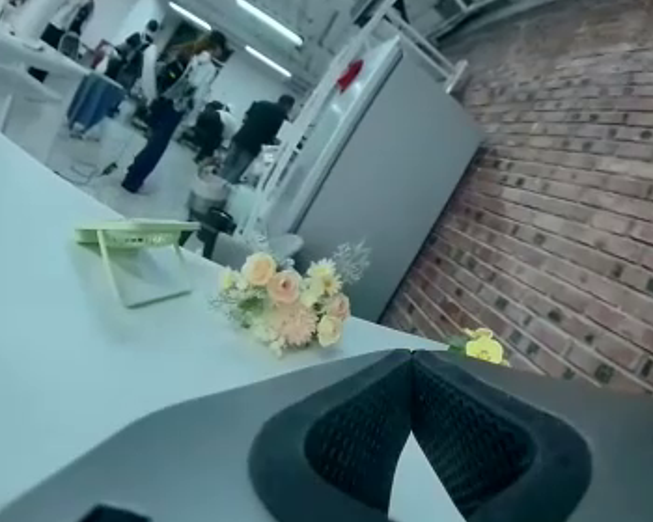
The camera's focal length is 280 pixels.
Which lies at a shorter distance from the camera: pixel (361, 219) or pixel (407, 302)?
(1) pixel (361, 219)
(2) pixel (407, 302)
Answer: 1
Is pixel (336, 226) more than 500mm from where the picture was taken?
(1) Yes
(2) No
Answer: 1
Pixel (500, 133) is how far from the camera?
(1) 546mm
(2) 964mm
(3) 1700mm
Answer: 2
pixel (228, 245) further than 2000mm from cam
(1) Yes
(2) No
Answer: 2
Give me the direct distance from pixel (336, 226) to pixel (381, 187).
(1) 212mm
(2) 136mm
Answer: 1
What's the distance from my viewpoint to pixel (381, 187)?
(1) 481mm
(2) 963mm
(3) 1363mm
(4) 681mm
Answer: 2
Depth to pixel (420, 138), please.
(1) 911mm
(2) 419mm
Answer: 1
